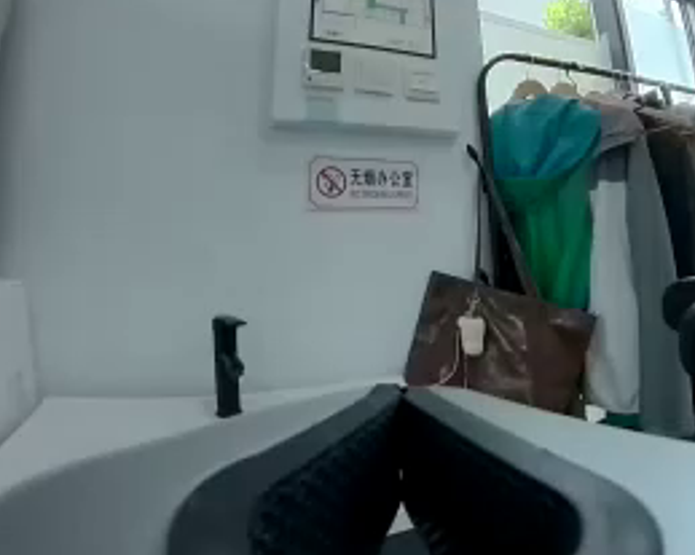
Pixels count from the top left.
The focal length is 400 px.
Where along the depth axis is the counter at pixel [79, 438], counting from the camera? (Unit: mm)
About 592 mm.
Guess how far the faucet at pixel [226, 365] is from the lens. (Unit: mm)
Its depth is about 685 mm.
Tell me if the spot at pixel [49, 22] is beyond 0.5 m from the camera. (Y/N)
Y
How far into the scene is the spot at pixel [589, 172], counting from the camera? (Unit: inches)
It's roughly 30.1 in from the lens.
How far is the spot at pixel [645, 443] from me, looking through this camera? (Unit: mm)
Maybe 63 mm.
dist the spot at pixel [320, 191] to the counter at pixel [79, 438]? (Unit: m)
approx 0.615 m
